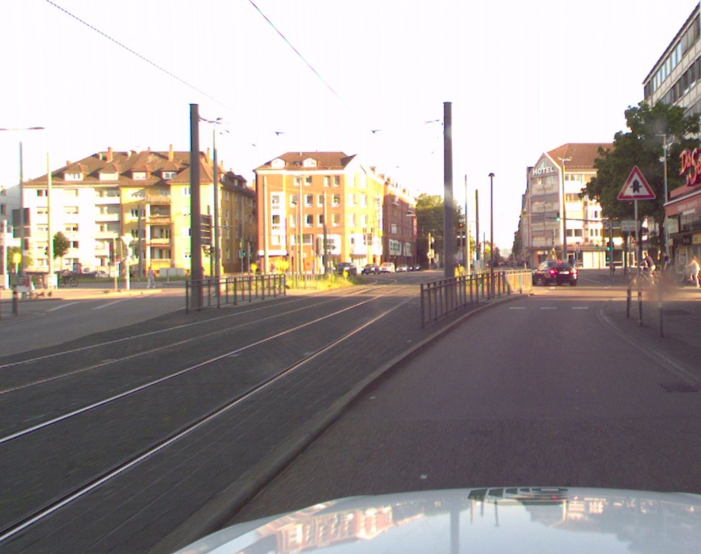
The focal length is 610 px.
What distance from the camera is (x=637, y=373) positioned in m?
7.46

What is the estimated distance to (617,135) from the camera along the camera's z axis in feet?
124

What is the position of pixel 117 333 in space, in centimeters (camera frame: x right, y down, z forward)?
(-469, 118, 1489)

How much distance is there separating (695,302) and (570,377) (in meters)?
13.3

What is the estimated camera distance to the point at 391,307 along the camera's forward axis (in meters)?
19.7

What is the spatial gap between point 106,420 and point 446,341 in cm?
639

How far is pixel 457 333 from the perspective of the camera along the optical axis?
42.2ft

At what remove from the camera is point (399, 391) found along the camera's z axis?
24.2ft

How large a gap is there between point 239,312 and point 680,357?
14.3 m

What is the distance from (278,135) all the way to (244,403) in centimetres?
1485

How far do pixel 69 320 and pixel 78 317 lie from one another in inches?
33.9

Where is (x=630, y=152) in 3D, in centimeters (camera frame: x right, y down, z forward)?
(1805, -793, 3629)

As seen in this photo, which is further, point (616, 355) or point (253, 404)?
point (616, 355)

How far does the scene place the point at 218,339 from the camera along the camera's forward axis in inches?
506

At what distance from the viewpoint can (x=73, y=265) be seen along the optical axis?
91.2 m

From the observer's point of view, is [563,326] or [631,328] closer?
[631,328]

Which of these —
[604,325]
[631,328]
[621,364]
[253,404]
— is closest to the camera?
[253,404]

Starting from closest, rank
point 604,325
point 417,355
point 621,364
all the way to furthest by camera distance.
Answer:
1. point 621,364
2. point 417,355
3. point 604,325

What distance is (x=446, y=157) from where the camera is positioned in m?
19.4

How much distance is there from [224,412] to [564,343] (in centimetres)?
654

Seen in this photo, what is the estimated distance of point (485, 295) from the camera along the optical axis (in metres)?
20.6

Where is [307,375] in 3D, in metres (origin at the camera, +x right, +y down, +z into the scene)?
(-0.45, 1.26, 8.39)

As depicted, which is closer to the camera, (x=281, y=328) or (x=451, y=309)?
(x=281, y=328)
